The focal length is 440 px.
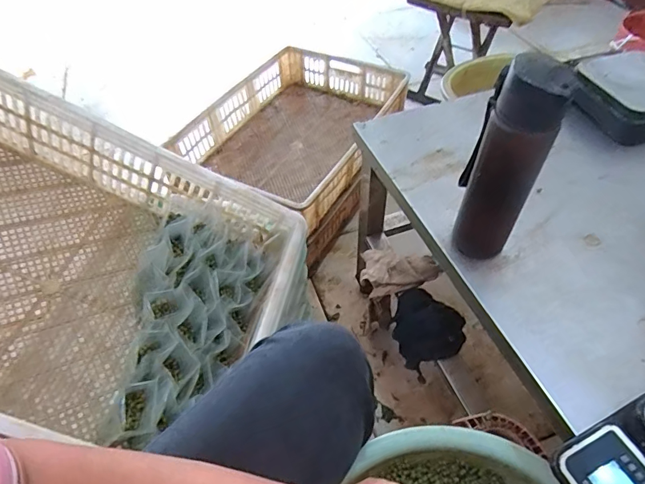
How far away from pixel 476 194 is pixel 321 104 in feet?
2.98

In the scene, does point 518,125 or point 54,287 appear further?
point 54,287

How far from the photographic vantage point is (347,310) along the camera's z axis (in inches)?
39.13

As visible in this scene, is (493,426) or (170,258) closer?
(493,426)

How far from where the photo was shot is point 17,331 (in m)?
0.64

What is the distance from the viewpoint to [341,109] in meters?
1.30

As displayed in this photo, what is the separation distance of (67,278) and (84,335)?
99 mm

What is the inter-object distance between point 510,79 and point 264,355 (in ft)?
1.14

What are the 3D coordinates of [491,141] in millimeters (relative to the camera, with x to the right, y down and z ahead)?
(170, -101, 446)

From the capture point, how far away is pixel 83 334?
2.203 ft

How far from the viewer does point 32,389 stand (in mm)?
613

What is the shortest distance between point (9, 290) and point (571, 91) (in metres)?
0.76

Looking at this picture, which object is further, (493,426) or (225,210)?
(225,210)

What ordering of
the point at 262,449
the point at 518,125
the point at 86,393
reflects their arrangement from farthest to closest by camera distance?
the point at 86,393
the point at 518,125
the point at 262,449

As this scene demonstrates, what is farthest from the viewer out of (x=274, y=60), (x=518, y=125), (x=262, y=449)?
(x=274, y=60)

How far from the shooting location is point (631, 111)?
26.59 inches

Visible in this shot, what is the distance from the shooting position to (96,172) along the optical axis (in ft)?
2.54

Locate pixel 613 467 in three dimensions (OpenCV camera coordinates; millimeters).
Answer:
(237, 184, 360)

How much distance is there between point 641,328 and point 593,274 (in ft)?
0.25

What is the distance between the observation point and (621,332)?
1.526ft

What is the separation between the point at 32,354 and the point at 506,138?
678 mm

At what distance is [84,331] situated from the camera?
0.67 metres

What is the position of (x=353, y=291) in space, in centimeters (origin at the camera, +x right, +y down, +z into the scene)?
(7.1, 11.5, 102.7)
